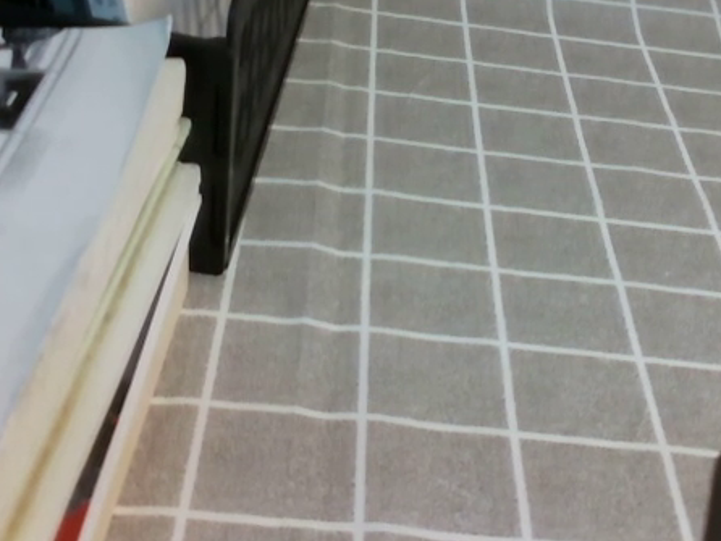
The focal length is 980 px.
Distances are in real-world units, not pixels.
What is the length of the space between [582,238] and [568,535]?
0.469ft

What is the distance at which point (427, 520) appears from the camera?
28.2 cm

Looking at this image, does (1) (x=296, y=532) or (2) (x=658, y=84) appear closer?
(1) (x=296, y=532)

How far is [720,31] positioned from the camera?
1.801 ft

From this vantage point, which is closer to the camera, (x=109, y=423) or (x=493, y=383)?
(x=109, y=423)

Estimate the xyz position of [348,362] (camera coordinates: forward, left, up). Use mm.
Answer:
(324, 4, -31)

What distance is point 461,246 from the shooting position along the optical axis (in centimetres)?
37.8

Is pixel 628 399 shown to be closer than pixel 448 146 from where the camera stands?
Yes

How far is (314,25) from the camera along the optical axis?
0.495 metres

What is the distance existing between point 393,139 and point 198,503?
0.203 meters

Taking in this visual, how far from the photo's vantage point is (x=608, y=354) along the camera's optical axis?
1.126 ft

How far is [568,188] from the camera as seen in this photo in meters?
0.417

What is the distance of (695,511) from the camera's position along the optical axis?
0.976ft

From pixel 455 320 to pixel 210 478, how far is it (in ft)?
0.353

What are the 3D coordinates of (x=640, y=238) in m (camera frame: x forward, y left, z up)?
(0.397, -0.114, 0.013)

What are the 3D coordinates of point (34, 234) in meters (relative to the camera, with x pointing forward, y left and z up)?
(0.218, 0.071, 0.008)

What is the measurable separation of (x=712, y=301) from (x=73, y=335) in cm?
25.2

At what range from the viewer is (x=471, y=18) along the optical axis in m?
0.522

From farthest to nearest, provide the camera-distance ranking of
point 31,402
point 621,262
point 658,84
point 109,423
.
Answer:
point 658,84 → point 621,262 → point 109,423 → point 31,402

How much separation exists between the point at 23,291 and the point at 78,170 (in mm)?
41

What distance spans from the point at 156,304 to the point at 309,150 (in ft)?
0.498

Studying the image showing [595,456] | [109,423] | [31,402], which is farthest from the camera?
[595,456]

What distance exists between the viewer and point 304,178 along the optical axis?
396mm
